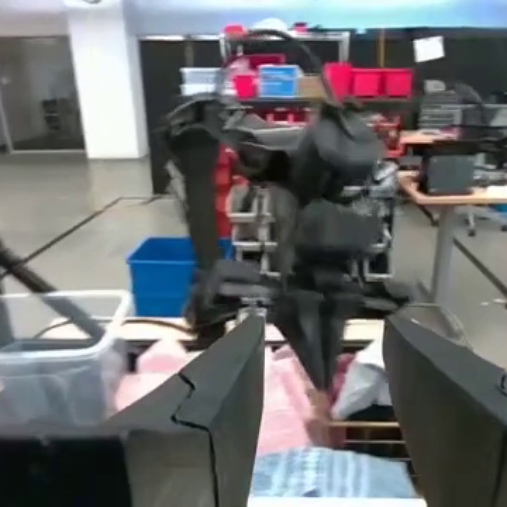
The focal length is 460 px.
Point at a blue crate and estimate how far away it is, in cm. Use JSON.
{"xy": [278, 83], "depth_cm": 219.9}
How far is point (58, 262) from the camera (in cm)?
324.6
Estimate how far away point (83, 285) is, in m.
2.912
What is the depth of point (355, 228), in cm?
36.9
